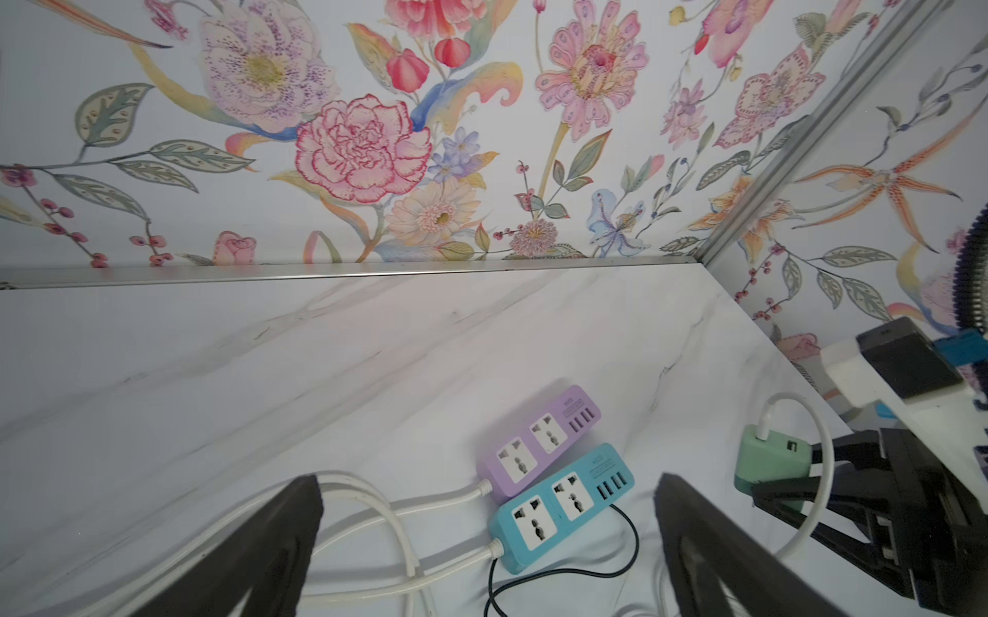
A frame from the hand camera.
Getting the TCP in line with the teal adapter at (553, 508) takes 0.062 m to the right and 0.228 m down.
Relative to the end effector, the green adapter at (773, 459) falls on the right.
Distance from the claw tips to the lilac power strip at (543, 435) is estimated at 0.301 m.
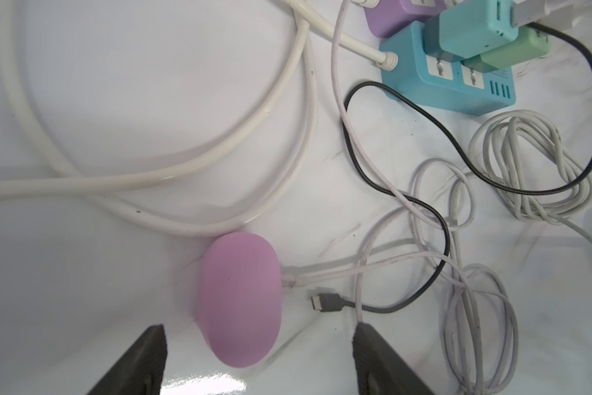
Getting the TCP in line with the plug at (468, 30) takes 0.141 m to the right and 0.092 m up.
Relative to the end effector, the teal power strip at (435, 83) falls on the right.
